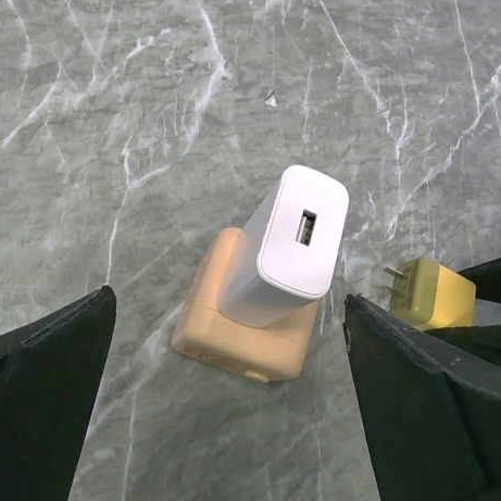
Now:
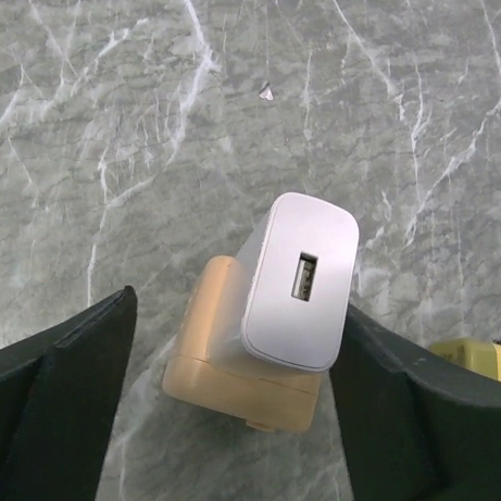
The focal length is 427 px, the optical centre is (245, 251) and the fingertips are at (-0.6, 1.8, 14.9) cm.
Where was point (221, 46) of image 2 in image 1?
[233, 57]
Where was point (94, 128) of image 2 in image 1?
[119, 119]
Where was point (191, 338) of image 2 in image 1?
[204, 291]
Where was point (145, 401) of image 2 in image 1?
[154, 356]
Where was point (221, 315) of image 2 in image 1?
[230, 272]
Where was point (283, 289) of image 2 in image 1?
[289, 235]
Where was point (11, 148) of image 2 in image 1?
[47, 131]
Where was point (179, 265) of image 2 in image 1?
[189, 242]
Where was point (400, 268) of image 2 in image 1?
[381, 260]
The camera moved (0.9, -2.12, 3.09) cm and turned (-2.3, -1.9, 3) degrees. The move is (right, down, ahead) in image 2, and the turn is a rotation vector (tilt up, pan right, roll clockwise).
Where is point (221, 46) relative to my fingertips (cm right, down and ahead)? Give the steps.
Match in image 1: (233, 57)
Lens distortion: small
With the camera's turn undone = (233, 57) rotated by (2.3, 1.9, -3) degrees = (236, 37)
Disparity in x = 236 - 221 = 15 px
Pixels from centre = 236 - 245 = -9 px
Depth = (focal length * move right - pixels from centre * move ahead) / disparity = (427 * 0.9 - (-9) * 3.09) / 15 = (384.3 - (-27.81)) / 15 = 412.11 / 15 = 27.5 cm
Right of the camera ~ -1.6 cm
Down from the camera ~ -13.4 cm
From the fingertips = (right, down, depth) - fingertips = (-1.6, -13.4, 27.5) - (-0.6, 1.8, 14.9) = (-1.0, -15.2, 12.6) cm
Between the fingers? no
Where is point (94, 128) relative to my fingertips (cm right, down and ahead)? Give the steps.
Match in image 1: (119, 119)
Lens distortion: small
With the camera's turn undone = (119, 119) rotated by (2.3, 1.9, -3) degrees = (126, 108)
Disparity in x = 126 - 94 = 32 px
Pixels from centre = 126 - 245 = -119 px
Depth = (focal length * move right - pixels from centre * move ahead) / disparity = (427 * 0.9 - (-119) * 3.09) / 32 = (384.3 - (-367.71)) / 32 = 752.01 / 32 = 23.5 cm
Right of the camera = (x - centre x) * depth / focal length = (94 - 245) * 23.5 / 427 = -8.3 cm
Down from the camera = (y - centre y) * depth / focal length = (128 - 251) * 23.5 / 427 = -6.8 cm
From the fingertips = (right, down, depth) - fingertips = (-8.3, -6.8, 23.5) - (-0.6, 1.8, 14.9) = (-7.7, -8.6, 8.6) cm
Between the fingers? no
